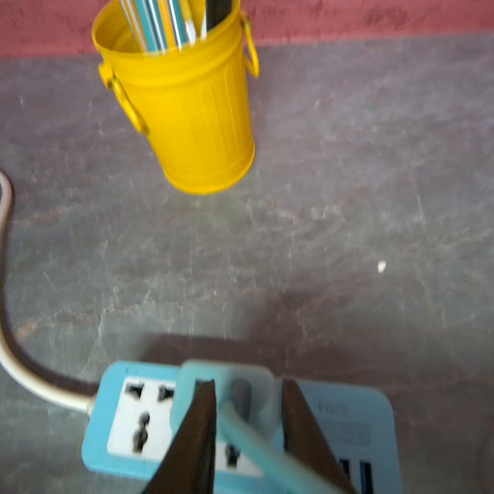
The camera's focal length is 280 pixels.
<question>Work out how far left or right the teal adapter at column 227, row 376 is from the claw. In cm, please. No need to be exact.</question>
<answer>1 cm left.</answer>
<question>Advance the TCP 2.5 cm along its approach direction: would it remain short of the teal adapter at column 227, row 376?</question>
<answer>Nope.</answer>
